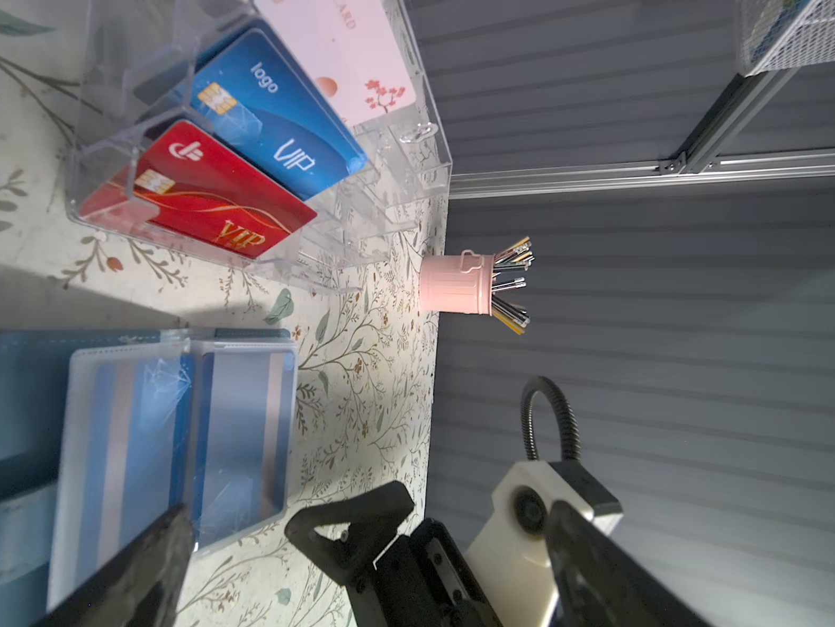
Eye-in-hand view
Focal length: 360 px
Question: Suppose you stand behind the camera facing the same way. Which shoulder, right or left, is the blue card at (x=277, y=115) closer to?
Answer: left

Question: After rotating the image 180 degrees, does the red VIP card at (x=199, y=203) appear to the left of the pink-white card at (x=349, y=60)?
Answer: no

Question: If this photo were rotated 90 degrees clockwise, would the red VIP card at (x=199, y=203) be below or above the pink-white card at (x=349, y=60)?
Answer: above

